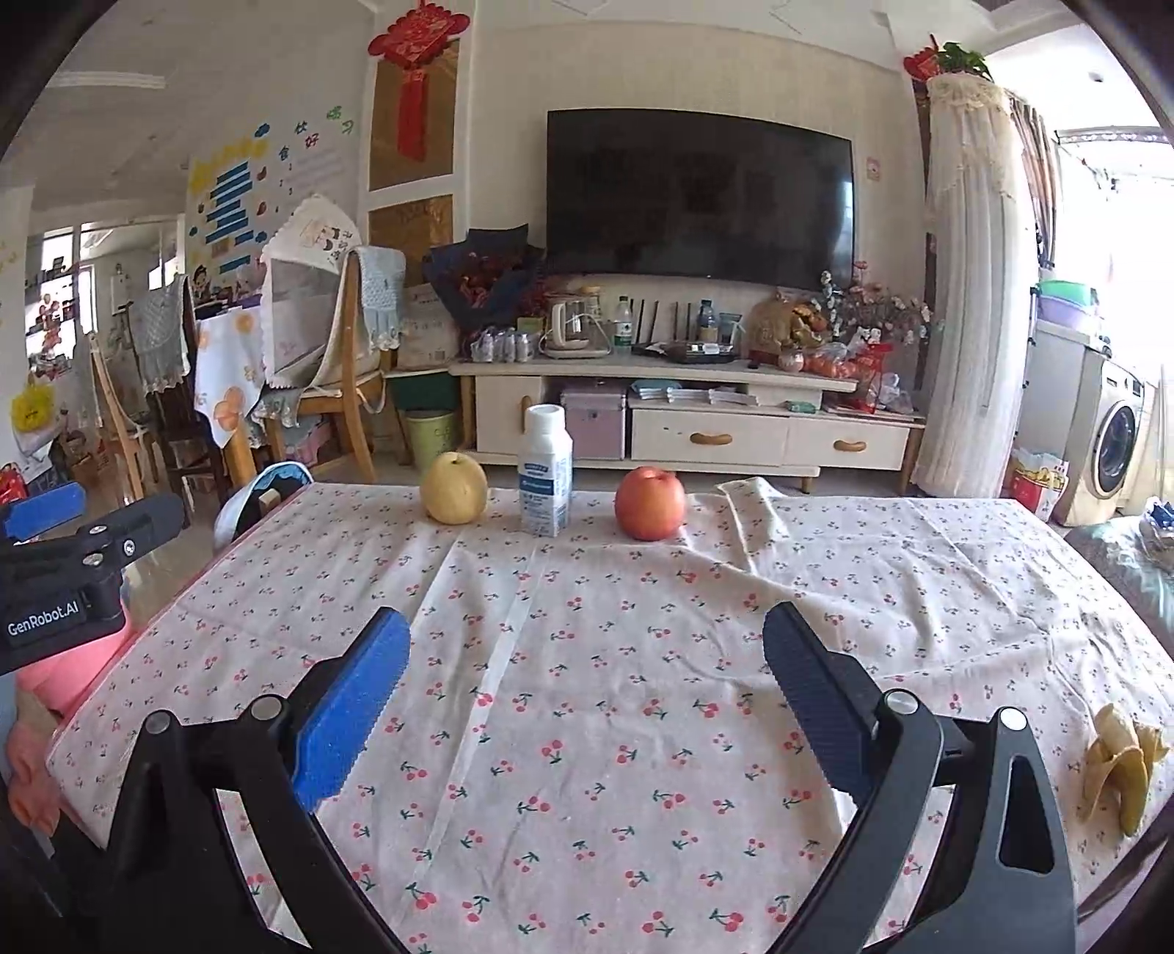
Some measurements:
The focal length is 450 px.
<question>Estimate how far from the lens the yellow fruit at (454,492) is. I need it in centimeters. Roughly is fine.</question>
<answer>Roughly 48 cm from the viewpoint.</answer>
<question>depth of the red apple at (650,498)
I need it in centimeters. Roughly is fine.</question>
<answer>Close to 46 cm.</answer>
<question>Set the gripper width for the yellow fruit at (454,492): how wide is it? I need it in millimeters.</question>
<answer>Just about 77 mm.</answer>
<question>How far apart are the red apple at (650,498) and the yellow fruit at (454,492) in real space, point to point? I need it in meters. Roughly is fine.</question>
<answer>Somewhere around 0.21 m.</answer>
